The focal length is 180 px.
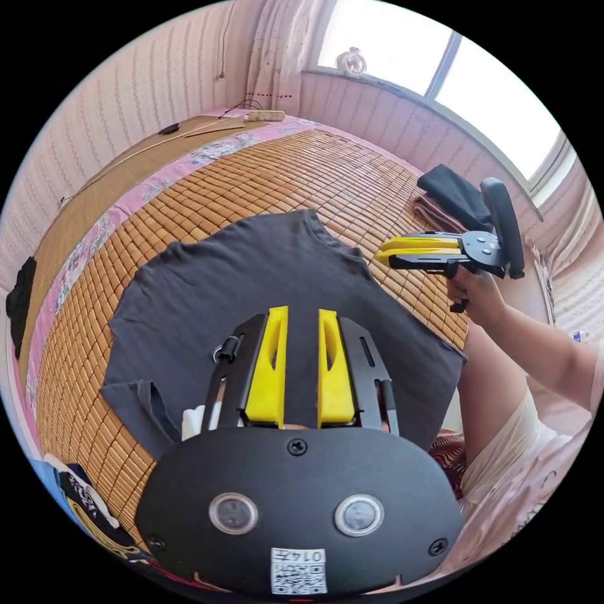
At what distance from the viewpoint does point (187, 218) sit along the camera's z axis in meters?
0.38

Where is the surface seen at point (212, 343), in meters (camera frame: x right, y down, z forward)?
(-0.160, 0.063, 0.281)

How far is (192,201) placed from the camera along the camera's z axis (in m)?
0.40

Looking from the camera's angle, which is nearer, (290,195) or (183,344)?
(183,344)

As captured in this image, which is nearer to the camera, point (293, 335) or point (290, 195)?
point (293, 335)

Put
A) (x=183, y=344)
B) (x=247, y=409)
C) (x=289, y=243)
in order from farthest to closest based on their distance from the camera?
1. (x=289, y=243)
2. (x=183, y=344)
3. (x=247, y=409)

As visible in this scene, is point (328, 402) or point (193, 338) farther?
point (193, 338)

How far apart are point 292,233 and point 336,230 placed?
114 millimetres

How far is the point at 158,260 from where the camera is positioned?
31.2cm

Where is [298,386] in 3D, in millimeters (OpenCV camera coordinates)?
(-9, 131, 278)

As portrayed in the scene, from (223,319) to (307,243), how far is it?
24.4 cm

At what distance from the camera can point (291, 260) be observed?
1.194 ft

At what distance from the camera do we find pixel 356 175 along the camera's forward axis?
55.8cm

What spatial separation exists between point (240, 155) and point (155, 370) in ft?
2.54

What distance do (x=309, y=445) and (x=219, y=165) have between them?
2.565ft

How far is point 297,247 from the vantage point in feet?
1.24

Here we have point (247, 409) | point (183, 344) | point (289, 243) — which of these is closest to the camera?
point (247, 409)

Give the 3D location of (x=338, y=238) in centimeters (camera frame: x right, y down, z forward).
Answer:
(8.3, -16.7, 40.8)

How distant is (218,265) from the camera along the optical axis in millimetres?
333

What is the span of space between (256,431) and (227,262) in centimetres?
35.1

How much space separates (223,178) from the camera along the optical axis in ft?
1.48

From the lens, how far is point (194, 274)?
319 millimetres

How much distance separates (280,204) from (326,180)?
224 millimetres
